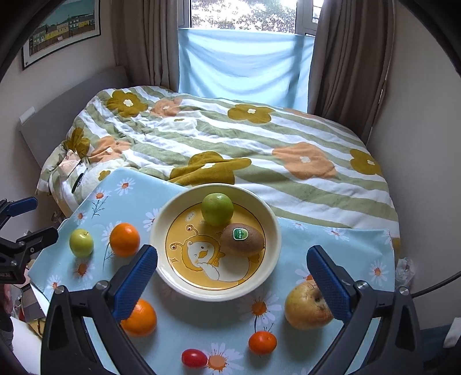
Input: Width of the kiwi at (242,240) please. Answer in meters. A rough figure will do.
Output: 0.04 meters
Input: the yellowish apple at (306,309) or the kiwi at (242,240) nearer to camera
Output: The yellowish apple
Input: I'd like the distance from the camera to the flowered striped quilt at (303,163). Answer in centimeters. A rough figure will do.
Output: 68 centimeters
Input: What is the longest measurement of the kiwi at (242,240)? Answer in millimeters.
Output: 64 millimeters
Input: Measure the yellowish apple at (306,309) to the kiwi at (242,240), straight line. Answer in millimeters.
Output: 128 millimeters
